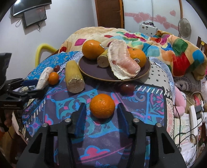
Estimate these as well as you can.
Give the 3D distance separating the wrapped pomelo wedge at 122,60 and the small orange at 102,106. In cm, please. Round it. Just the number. 10
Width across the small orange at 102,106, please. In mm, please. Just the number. 35
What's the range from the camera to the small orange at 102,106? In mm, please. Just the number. 101
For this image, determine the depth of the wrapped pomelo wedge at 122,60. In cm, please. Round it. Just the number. 15
